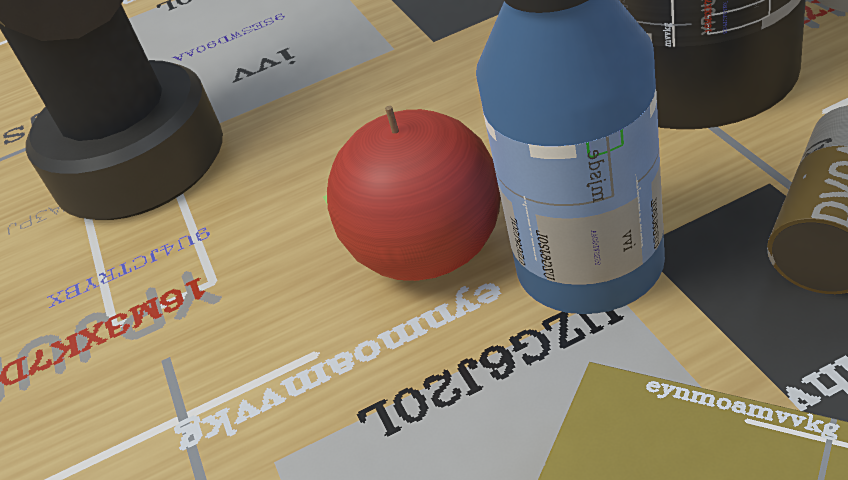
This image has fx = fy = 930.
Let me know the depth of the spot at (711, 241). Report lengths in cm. 33.3 centimetres
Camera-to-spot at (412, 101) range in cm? 43.9 centimetres
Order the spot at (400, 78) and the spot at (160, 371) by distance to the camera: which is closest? The spot at (160, 371)
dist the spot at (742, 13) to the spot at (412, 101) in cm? 15.7 centimetres
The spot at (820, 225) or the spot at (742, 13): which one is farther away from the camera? The spot at (742, 13)
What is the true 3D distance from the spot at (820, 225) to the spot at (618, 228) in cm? 6.1 centimetres
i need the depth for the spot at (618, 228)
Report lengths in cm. 29.6 centimetres
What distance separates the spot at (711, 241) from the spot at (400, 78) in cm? 18.7 centimetres
